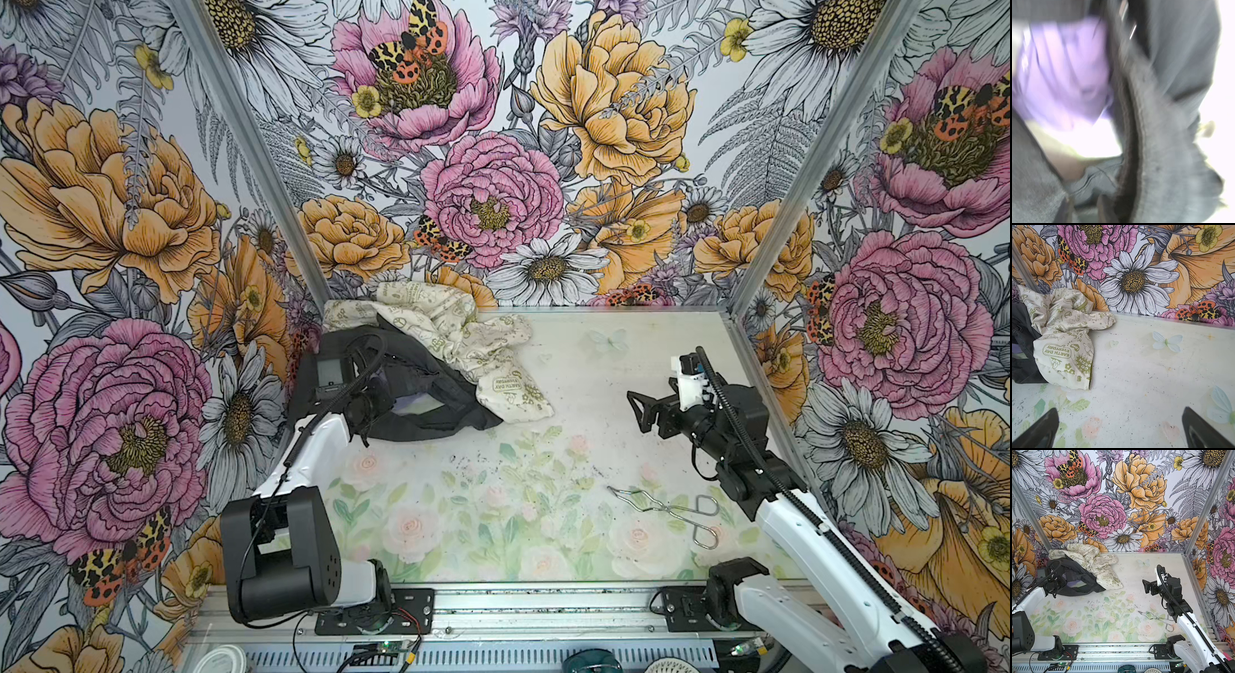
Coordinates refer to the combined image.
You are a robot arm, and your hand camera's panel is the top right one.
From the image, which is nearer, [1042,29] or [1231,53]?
[1042,29]

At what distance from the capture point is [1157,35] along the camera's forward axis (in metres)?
0.131

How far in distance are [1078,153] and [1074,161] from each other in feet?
0.037

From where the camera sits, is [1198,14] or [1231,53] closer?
[1198,14]

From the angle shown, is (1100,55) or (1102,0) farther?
(1100,55)

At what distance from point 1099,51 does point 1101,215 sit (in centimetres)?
12.1

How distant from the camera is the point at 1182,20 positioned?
0.130 meters

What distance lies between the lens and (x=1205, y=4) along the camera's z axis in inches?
5.21

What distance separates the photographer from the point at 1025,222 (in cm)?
11.9

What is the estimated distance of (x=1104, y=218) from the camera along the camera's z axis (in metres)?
0.074

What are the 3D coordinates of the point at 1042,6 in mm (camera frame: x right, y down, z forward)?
(-67, -83, 122)

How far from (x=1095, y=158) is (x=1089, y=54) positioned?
0.138 meters

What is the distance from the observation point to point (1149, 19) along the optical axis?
0.397ft

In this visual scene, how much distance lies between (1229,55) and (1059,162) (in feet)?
1.673

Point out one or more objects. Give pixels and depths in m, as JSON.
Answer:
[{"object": "cloth", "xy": [1061, 76], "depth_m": 0.143}]

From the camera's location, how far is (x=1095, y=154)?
22.4 centimetres

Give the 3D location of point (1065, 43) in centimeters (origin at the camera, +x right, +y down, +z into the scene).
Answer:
(-5.4, -5.9, 14.0)

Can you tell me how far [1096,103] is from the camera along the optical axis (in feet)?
0.524
